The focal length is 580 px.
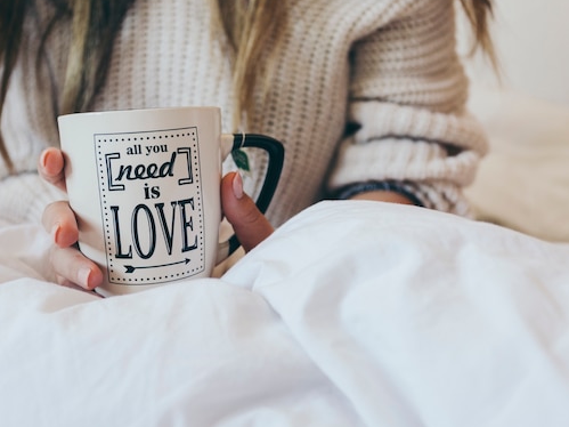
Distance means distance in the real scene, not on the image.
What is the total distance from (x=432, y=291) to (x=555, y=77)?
1129 millimetres

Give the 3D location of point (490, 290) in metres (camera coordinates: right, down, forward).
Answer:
(0.09, 0.03, 0.25)

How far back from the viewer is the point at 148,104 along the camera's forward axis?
0.66 metres

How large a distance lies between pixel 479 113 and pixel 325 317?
3.39 feet

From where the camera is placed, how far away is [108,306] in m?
0.27

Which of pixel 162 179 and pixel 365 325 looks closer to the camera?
pixel 365 325

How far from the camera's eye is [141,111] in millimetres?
318

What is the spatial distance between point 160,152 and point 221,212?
0.08 m

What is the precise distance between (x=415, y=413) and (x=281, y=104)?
17.9 inches

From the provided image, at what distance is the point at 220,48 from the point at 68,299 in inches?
16.0

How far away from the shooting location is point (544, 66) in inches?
47.6

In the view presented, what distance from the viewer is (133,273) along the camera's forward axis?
349 millimetres

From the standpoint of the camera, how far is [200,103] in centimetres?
65

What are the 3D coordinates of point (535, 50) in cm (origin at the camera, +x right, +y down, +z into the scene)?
(51, -33, 119)

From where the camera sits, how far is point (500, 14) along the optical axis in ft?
3.82

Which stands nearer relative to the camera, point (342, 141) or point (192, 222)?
point (192, 222)

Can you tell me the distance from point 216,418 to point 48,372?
73 mm

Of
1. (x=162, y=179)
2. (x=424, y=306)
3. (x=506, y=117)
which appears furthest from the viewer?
(x=506, y=117)

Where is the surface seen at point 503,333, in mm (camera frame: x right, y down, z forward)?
(87, 48, 234)

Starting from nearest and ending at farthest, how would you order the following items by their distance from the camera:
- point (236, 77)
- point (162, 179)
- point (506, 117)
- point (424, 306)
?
point (424, 306) → point (162, 179) → point (236, 77) → point (506, 117)

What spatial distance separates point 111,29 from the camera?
0.63 m

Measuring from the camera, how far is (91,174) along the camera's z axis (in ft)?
1.10

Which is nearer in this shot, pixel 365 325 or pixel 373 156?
pixel 365 325
